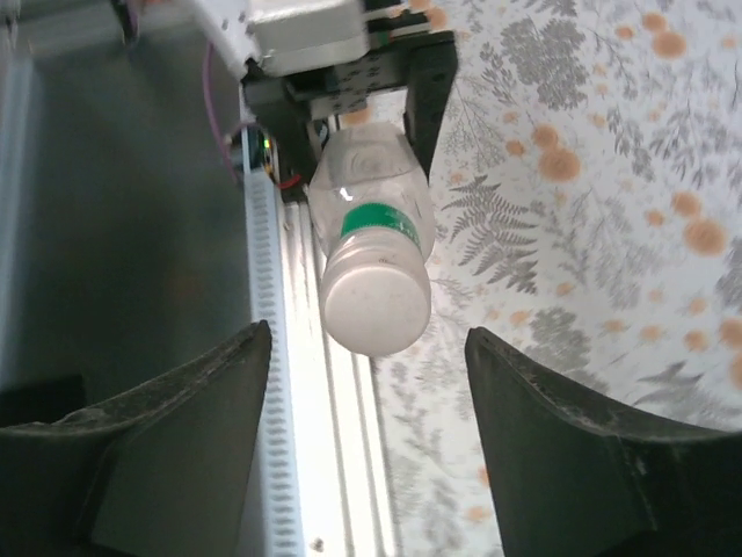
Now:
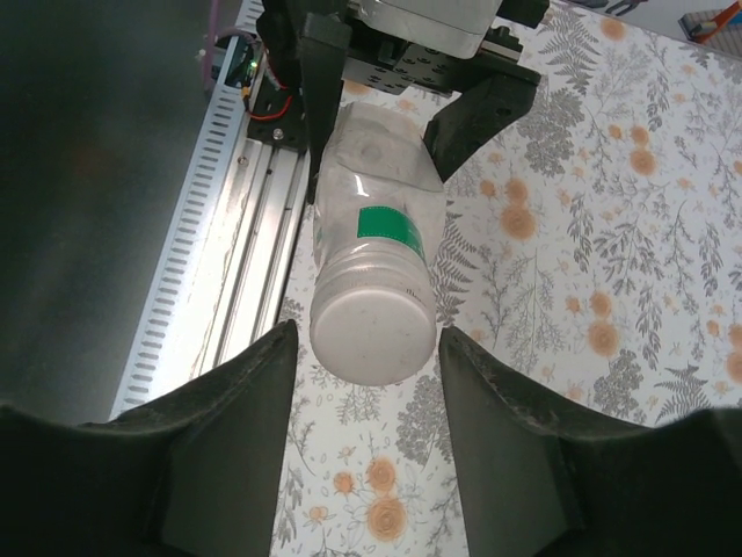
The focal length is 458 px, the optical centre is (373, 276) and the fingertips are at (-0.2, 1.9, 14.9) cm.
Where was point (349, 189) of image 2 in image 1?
[334, 205]
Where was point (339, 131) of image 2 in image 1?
[320, 164]
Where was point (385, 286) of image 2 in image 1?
[362, 264]
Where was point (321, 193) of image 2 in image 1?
[317, 218]
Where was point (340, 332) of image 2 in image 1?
[343, 315]
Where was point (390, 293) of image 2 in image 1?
[368, 267]
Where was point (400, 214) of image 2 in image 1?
[377, 204]
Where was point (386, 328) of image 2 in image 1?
[379, 298]
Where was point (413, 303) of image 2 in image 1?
[391, 269]
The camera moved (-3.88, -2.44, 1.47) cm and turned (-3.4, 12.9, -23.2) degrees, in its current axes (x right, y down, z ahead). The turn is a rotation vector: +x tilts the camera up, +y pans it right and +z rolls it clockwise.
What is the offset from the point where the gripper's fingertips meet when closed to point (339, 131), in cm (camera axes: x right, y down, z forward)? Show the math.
Same point in image 1: (320, 164)
Lens distortion: small
With the camera's turn undone = (320, 164) rotated by (3.4, -12.9, 23.2) degrees = (270, 96)
Parallax in x = 270 − 339 = -69 px
Pixels from centre = 270 − 373 = -103 px
Depth = (focal length × move right − pixels from centre × move ahead) ÷ parallax = (458 × (-3.88) − (-103) × 1.47) ÷ (-69) = (-1777.04 − (-151.41)) ÷ (-69) = -1625.63 ÷ (-69) = 23.6 cm
Right of the camera = (x − centre x) × depth ÷ focal length = (339 − 373) × 23.6 ÷ 458 = -1.8 cm
Down from the camera = (y − centre y) × depth ÷ focal length = (131 − 276) × 23.6 ÷ 458 = -7.5 cm
Offset = (right, down, depth) − fingertips = (-1.8, -7.5, 23.6) − (-0.2, 1.9, 14.9) = (-1.6, -9.4, 8.7) cm
If I closed now, would that point be between the fingertips? no
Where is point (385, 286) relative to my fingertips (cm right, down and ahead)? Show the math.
Same point in image 1: (362, 264)
Lens distortion: small
With the camera's turn undone = (362, 264) rotated by (3.4, -12.9, 23.2) degrees = (271, 212)
Parallax in x = 271 − 385 = -114 px
Pixels from centre = 271 − 373 = -102 px
Depth = (focal length × move right − pixels from centre × move ahead) ÷ parallax = (458 × (-3.88) − (-102) × 1.47) ÷ (-114) = (-1777.04 − (-149.94)) ÷ (-114) = -1627.1 ÷ (-114) = 14.3 cm
Right of the camera = (x − centre x) × depth ÷ focal length = (385 − 373) × 14.3 ÷ 458 = 0.4 cm
Down from the camera = (y − centre y) × depth ÷ focal length = (286 − 276) × 14.3 ÷ 458 = 0.3 cm
Offset = (right, down, depth) − fingertips = (0.4, 0.3, 14.3) − (-0.2, 1.9, 14.9) = (0.6, -1.6, -0.6) cm
If I closed now, would that point be between the fingertips? maybe
